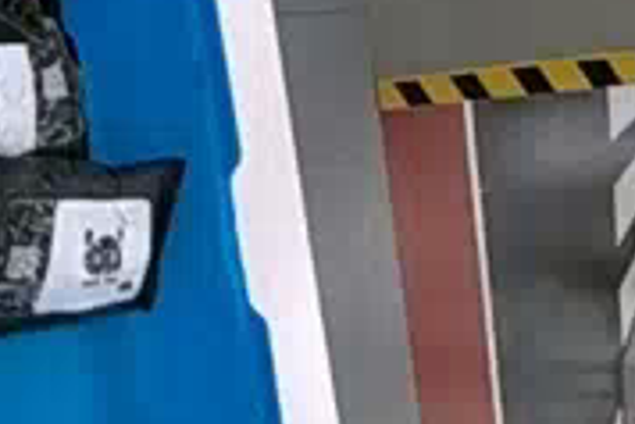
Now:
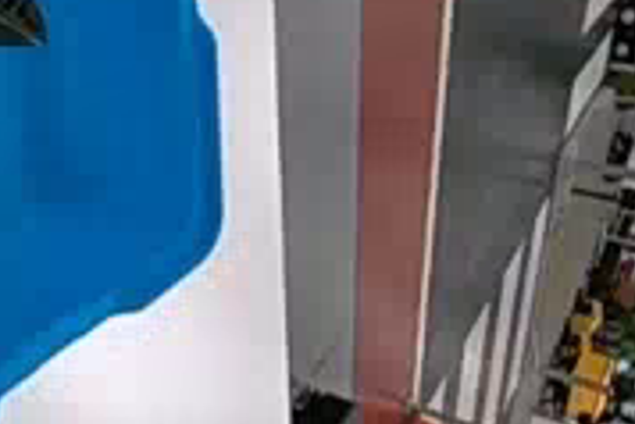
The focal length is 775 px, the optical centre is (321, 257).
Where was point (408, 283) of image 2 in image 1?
out of view
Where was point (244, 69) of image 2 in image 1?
[294, 340]
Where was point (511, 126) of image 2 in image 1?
[566, 343]
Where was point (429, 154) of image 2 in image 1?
[488, 383]
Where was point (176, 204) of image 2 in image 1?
out of view
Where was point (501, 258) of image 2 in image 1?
out of view
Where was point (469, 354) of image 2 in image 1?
out of view
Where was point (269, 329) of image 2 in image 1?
out of view
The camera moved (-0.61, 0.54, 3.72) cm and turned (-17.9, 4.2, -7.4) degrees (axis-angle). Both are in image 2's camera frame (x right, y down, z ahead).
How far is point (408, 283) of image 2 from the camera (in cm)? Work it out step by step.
In image 1: out of view, so can't triangulate
Depth by eye ≈ 383.8 cm
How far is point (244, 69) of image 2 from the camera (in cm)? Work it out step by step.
In image 1: (294, 340)
Lens distortion: small
With the camera's turn undone = (294, 340) rotated by (17.9, -4.2, 7.4) degrees = (241, 88)
Disparity in y = 88 - 69 = 19 px
Pixels from centre = 88 - 257 = -169 px
Depth = (focal length · move down - pixels from centre · move ahead) / disparity = (775 · 0.54 - (-169) · 3.72) / 19 = (418.5 - (-628.68)) / 19 = 1047.18 / 19 = 55.1 cm
